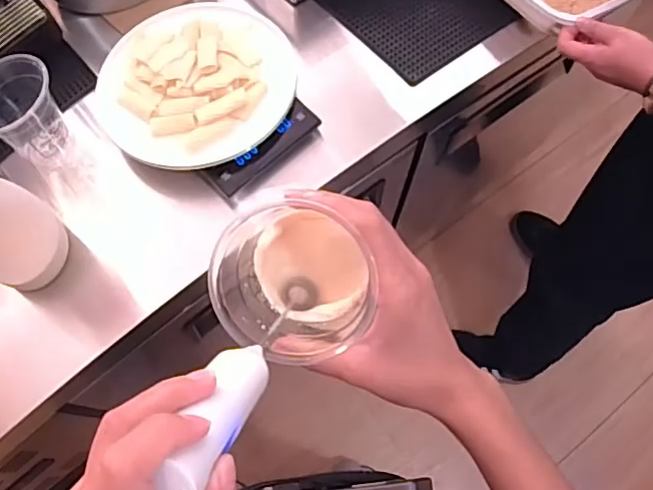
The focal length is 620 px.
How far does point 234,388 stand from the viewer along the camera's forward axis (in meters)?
0.27

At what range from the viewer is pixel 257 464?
4.180 feet

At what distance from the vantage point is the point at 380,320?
0.34 m

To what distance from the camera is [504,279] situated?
142.0 cm

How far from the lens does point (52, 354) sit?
24.81 inches

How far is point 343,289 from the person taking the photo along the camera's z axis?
1.355 ft

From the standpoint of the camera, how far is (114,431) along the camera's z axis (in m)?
0.21

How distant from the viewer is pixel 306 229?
1.331 ft
